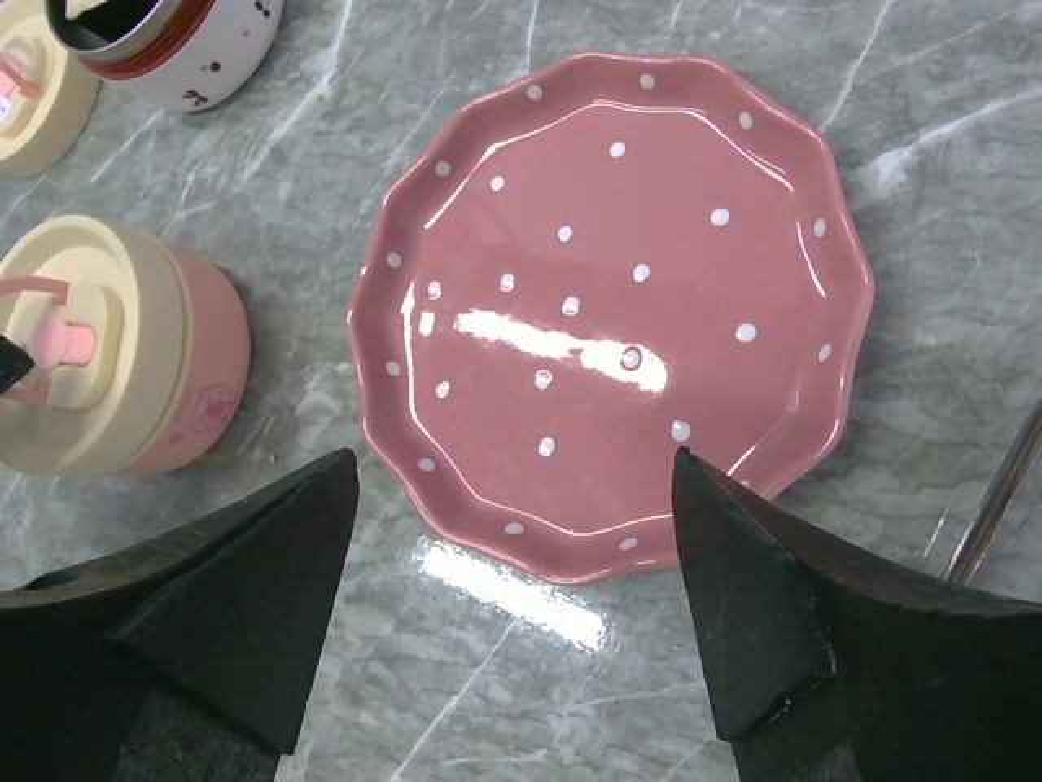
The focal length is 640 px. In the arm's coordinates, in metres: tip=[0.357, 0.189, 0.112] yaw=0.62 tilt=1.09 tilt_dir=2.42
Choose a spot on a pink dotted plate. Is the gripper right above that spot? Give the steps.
Pink dotted plate: at (616, 272)
Spot straight below the gripper: (620, 477)
Gap right in the picture ≈ 0.000 m
Gap up in the picture ≈ 0.077 m
Picture right, in the arm's axes = (cos(yaw), sin(yaw)) = (cos(0.62), sin(0.62)) = (0.814, 0.581)
Picture up, in the arm's axes = (-sin(yaw), cos(yaw)) = (-0.581, 0.814)
Move = gap right × picture right + gap up × picture up = 0.000 × (0.814, 0.581) + 0.077 × (-0.581, 0.814) = (-0.045, 0.063) m
New position = tip + move = (0.357, 0.189) + (-0.045, 0.063) = (0.312, 0.252) m
Length of the move = √((-0.045)² + 0.063²) = 0.077 m
Lined up (within 0.02 m)? 0.077 ≥ 0.02, so no
